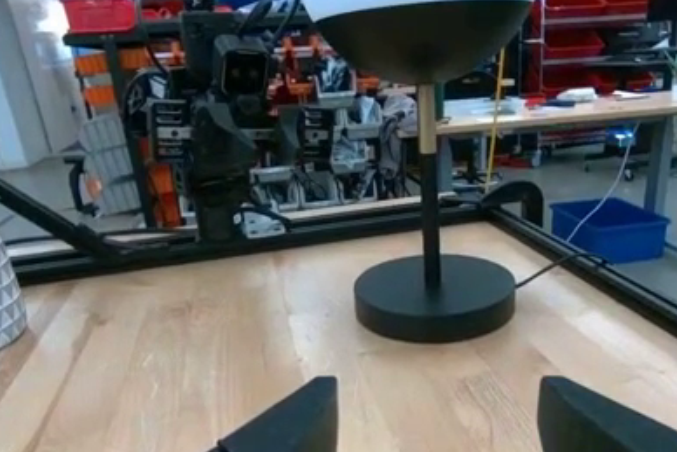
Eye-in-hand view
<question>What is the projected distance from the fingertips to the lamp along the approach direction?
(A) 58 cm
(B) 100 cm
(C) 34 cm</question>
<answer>C</answer>
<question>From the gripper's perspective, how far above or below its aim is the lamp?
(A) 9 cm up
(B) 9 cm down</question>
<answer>A</answer>
